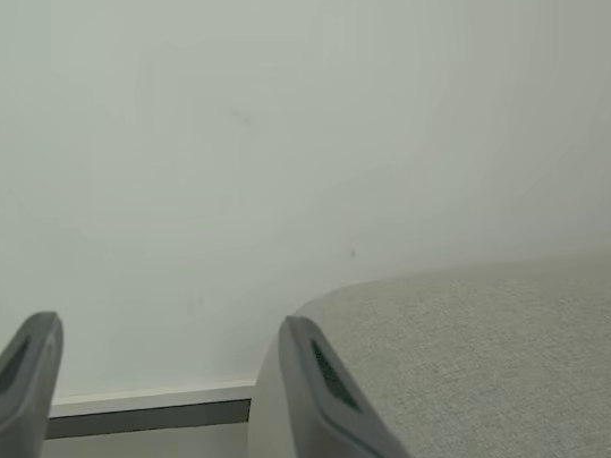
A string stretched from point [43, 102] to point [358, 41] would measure 0.344 m.
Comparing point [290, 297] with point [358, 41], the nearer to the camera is point [358, 41].
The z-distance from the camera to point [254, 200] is 0.681 m.
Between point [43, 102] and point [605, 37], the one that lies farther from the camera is point [605, 37].
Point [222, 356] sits 0.759 m from the camera.
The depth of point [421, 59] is 0.666 m.
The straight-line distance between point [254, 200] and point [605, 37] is 0.414 m.
